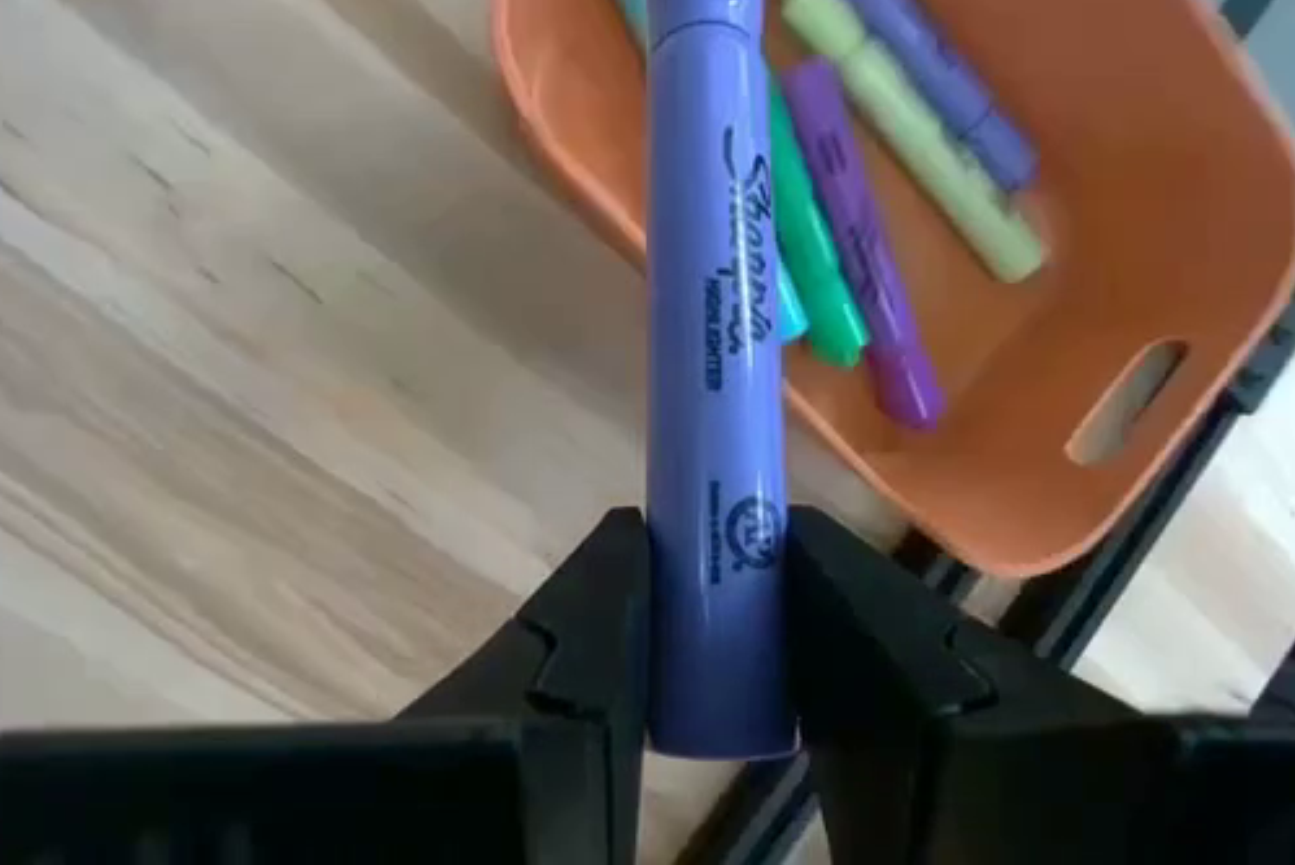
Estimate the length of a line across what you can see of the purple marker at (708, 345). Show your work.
Physical size ≈ 1.6 cm
Endpoints: (648, 345), (781, 345)
Apparent size = 781 − 648 = 133 px
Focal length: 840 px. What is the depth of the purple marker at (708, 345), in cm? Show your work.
Distance from the camera = focal length × physical size / apparent size = 840 × 1.6 / 133 = 10.1 cm
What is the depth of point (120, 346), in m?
0.22
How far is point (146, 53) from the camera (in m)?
0.22
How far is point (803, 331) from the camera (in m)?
0.26
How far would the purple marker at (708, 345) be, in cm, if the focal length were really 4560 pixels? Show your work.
Distance from the camera = focal length × physical size / apparent size = 4560 × 1.6 / 133 = 54.9 cm
